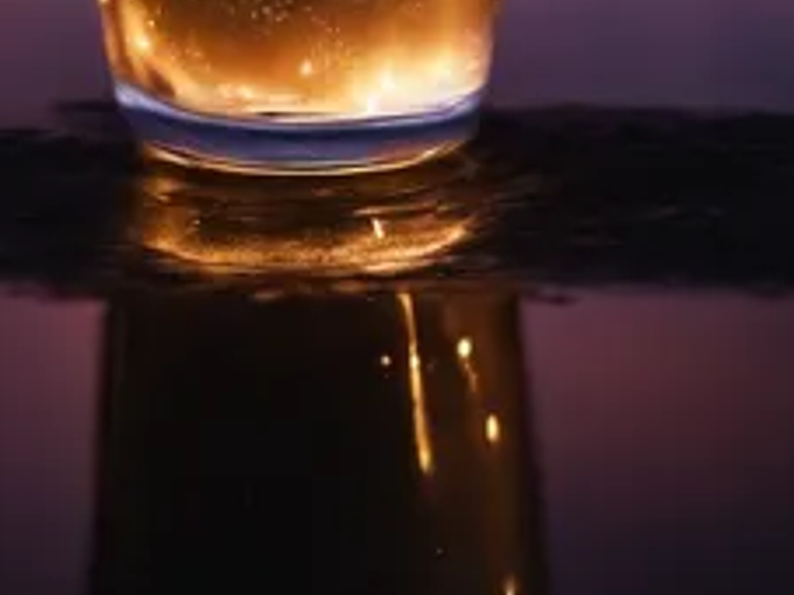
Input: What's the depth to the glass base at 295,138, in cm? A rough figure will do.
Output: About 97 centimeters.
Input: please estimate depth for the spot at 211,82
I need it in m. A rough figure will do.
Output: About 0.98 meters.
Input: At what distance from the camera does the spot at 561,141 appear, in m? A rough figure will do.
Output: About 0.99 meters.
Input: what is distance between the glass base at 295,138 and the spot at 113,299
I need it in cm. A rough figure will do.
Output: About 7 centimeters.
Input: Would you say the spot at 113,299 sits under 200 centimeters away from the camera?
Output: Yep.
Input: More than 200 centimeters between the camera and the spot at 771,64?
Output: Nope.
